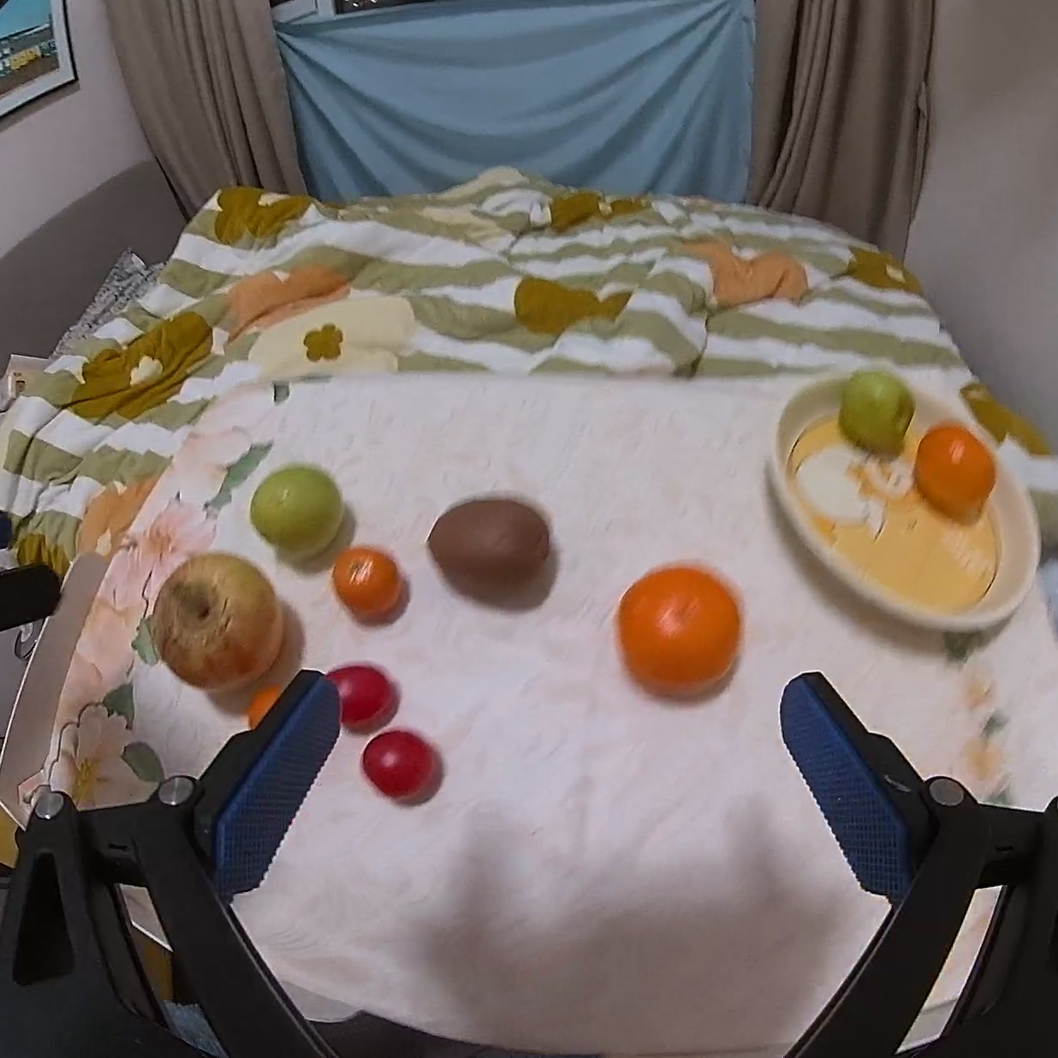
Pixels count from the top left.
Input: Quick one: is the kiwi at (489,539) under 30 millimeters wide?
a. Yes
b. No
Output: b
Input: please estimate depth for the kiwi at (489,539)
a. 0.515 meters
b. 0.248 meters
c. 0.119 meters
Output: b
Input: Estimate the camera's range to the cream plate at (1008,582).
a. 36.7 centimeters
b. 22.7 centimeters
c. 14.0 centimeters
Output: b
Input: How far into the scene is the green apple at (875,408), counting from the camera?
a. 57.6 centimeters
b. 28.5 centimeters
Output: b
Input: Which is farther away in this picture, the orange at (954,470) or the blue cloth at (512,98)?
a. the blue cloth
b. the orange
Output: a
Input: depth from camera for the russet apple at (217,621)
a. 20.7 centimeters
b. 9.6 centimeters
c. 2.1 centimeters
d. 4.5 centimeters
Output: a
